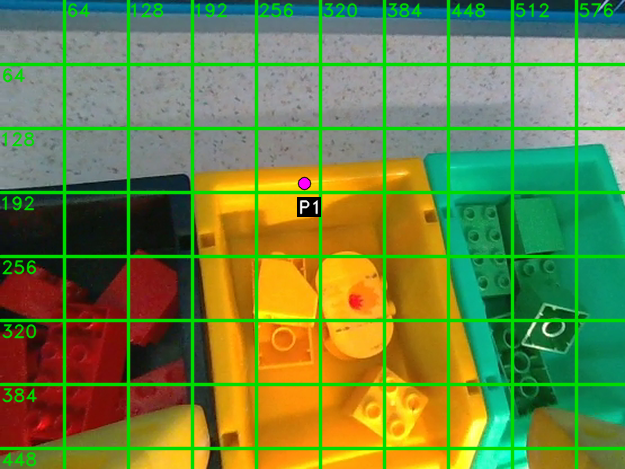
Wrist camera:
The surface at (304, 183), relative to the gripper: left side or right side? left
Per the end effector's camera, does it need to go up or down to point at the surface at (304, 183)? up
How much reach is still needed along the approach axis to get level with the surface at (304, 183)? 14.8 cm
